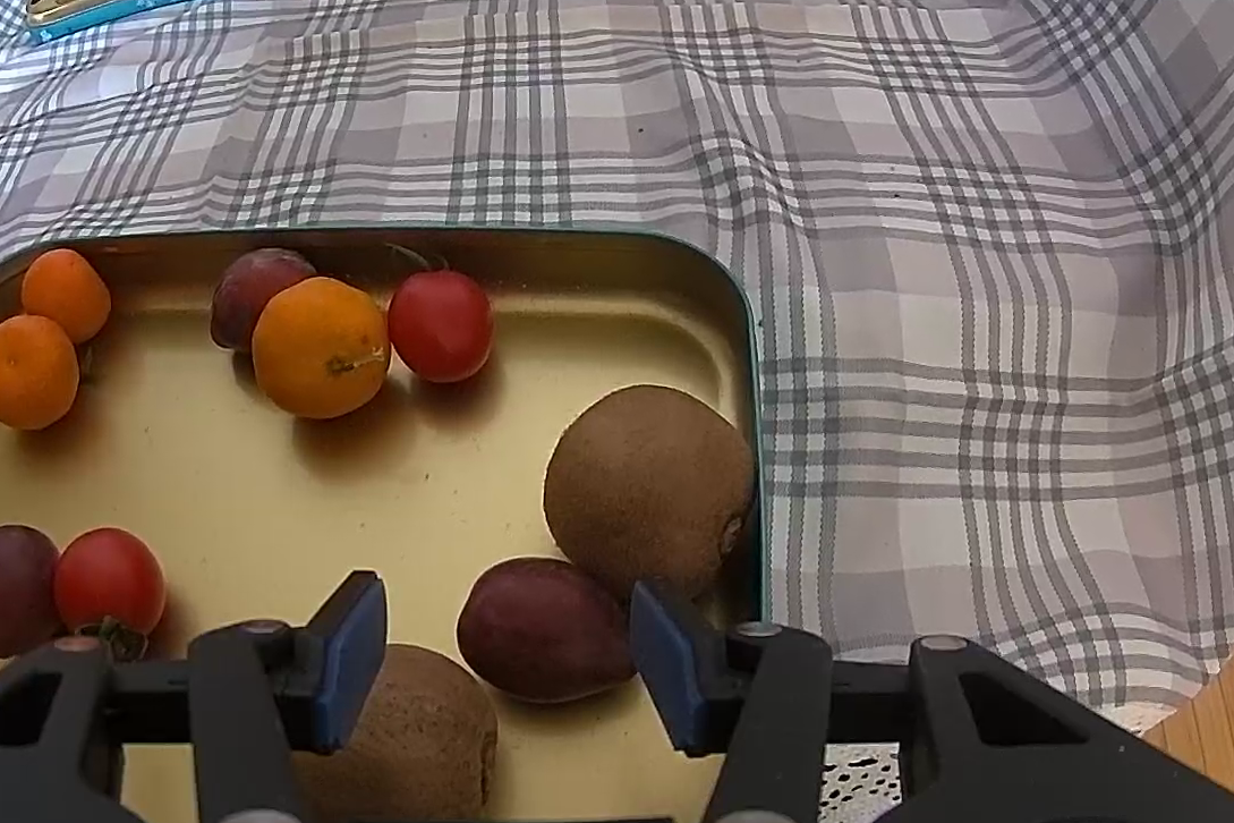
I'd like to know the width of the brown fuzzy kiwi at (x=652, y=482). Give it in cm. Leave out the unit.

5.2

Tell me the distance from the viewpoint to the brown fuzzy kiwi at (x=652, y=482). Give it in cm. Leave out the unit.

20.4

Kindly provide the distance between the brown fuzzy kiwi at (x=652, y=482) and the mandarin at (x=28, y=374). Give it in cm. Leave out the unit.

22.0

